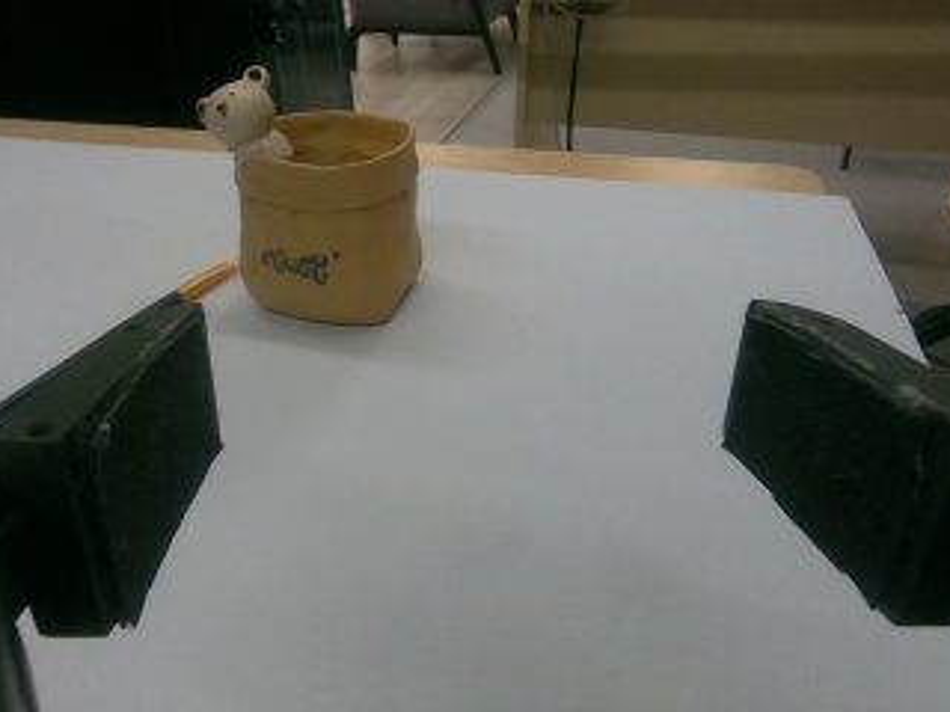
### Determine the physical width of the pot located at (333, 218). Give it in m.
Around 0.075 meters, I'd say.

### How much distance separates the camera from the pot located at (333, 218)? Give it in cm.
The depth is 26.3 centimeters.

